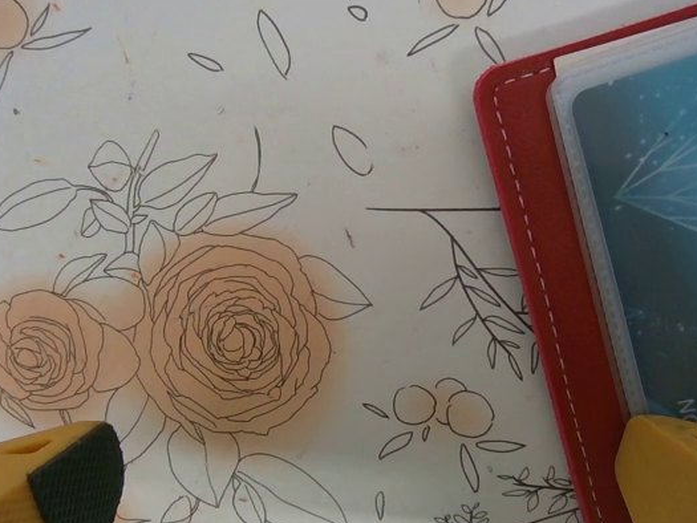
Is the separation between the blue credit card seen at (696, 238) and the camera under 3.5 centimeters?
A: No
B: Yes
A: No
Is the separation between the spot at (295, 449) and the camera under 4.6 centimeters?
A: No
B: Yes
A: No
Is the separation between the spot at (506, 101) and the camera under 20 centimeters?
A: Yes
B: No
A: Yes
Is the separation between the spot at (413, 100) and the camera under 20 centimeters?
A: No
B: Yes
B: Yes
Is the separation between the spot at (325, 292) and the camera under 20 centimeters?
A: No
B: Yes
B: Yes
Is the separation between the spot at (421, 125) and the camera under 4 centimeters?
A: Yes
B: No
B: No
